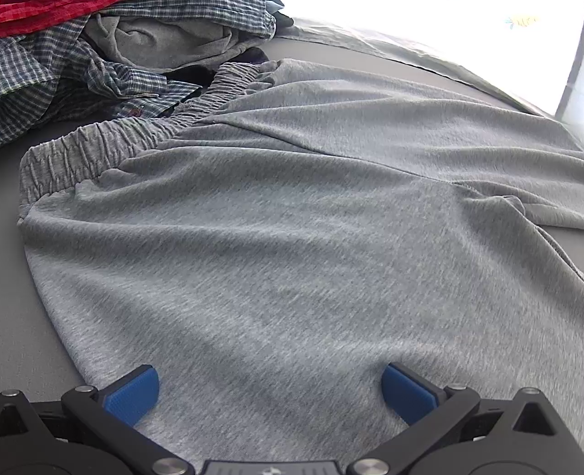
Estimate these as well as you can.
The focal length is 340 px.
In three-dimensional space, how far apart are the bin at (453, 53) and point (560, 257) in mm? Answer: I can't spot any bin.
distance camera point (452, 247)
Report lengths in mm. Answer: approx. 209 mm
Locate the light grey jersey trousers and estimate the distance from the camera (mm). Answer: (294, 239), 202 mm
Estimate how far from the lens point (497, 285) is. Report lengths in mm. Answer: approx. 190 mm
